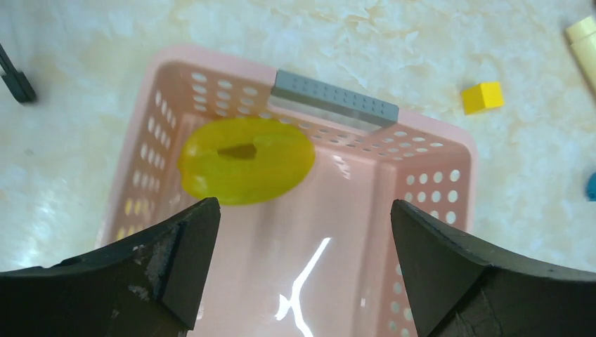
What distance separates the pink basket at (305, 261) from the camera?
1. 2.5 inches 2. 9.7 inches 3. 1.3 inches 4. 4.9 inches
2.

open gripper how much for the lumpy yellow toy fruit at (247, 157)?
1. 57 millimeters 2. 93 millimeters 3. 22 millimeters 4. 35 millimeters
1.

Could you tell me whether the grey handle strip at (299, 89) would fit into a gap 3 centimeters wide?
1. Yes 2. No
1.

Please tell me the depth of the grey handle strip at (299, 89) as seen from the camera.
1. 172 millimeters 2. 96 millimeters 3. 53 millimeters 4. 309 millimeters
1.

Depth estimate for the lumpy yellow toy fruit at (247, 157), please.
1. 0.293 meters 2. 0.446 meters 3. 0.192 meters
3.

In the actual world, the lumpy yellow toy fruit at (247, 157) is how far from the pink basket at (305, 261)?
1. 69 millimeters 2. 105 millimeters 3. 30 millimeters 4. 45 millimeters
2.

